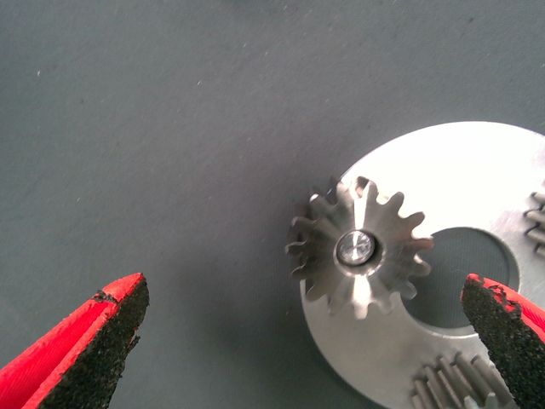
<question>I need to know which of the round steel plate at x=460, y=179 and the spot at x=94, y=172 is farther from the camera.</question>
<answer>spot at x=94, y=172</answer>
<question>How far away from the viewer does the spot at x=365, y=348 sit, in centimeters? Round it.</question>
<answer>14</answer>
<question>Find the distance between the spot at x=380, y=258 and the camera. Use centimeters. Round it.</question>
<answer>11</answer>
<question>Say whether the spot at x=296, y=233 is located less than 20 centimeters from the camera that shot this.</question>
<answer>yep</answer>
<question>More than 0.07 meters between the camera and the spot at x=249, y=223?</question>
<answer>yep</answer>
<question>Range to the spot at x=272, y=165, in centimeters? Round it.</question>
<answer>14</answer>
